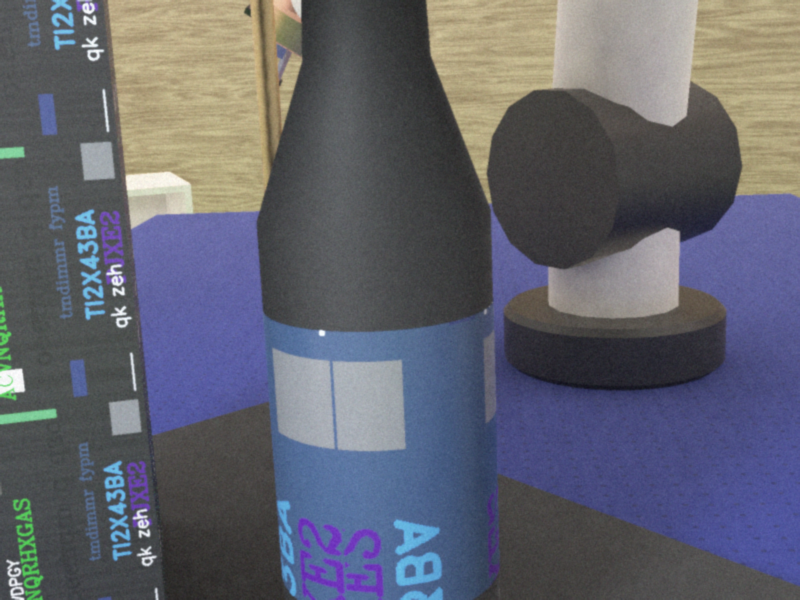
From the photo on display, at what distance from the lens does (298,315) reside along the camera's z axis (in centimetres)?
25.7

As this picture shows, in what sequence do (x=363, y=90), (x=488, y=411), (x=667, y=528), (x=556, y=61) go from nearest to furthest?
(x=363, y=90)
(x=488, y=411)
(x=667, y=528)
(x=556, y=61)

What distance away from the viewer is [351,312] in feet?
0.821

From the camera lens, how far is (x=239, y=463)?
0.482m

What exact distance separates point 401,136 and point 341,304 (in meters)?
0.042

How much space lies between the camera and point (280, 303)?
26.1 cm

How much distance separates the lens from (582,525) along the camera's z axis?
406 millimetres

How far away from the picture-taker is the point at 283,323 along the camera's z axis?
261 mm

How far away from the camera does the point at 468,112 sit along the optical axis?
10.286 ft

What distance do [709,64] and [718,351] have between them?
2.406m

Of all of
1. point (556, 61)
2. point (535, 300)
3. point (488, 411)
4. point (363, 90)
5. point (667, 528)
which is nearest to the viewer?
point (363, 90)

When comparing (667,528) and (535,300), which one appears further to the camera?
(535,300)

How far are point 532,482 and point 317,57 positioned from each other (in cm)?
26.9

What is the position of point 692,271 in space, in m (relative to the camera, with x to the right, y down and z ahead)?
(0.238, -0.023, 0.871)

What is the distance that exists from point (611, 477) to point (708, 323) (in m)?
0.158

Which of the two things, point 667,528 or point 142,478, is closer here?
point 142,478

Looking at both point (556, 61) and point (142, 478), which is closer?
point (142, 478)

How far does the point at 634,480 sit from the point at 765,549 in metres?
0.077

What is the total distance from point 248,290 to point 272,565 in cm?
50.4

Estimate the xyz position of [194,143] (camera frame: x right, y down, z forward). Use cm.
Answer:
(-68.1, -51.8, 354.9)

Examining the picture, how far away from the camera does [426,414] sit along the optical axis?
25.8cm

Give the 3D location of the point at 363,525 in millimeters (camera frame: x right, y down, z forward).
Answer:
(-9, 55, 263)

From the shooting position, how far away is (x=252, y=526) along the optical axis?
417 millimetres
